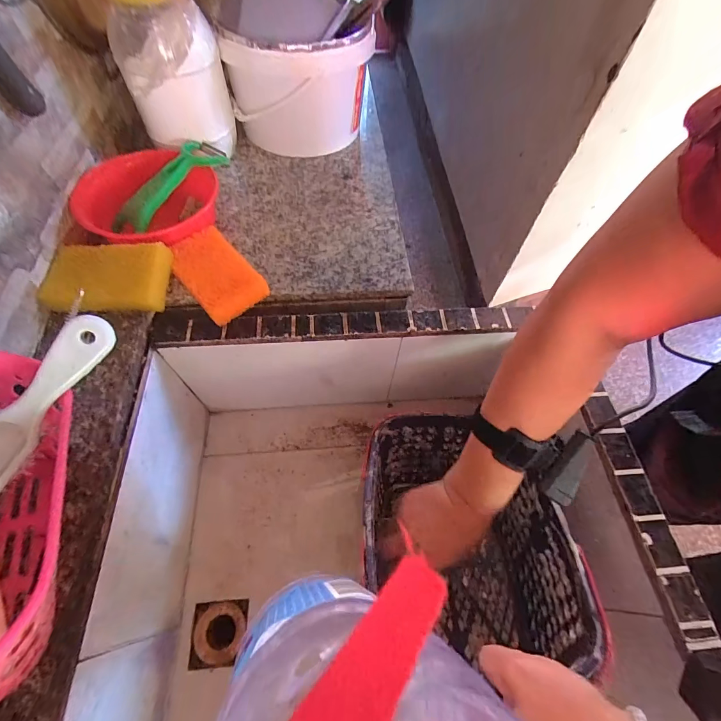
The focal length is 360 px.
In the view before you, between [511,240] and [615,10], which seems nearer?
[615,10]

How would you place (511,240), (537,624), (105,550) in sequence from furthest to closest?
(511,240), (537,624), (105,550)

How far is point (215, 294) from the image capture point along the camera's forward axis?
1.360 feet

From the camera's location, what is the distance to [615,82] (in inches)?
26.17

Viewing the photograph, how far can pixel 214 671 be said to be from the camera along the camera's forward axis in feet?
1.39

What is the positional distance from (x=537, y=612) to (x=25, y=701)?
43.6cm

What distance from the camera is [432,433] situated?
19.48 inches

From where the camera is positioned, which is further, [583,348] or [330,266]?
[330,266]

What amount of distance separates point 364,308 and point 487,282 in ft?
3.14

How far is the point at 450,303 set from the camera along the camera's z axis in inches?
57.28

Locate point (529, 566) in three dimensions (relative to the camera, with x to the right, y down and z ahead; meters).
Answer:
(0.189, 0.231, 0.402)

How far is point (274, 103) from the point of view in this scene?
21.72 inches

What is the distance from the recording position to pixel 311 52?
47.7cm

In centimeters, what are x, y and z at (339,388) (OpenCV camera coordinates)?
(-3.3, 4.2, 54.8)

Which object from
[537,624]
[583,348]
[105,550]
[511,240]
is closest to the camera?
[583,348]

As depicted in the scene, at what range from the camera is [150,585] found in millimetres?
393

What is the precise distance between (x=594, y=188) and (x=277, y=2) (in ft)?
2.64

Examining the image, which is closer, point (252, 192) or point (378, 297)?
point (378, 297)

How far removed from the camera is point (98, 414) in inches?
13.76

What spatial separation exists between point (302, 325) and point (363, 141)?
41.6 cm

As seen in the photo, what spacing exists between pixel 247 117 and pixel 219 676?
783 millimetres

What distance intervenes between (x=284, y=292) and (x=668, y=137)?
960mm

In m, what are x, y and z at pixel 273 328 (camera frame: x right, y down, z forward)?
(-0.103, -0.038, 0.426)
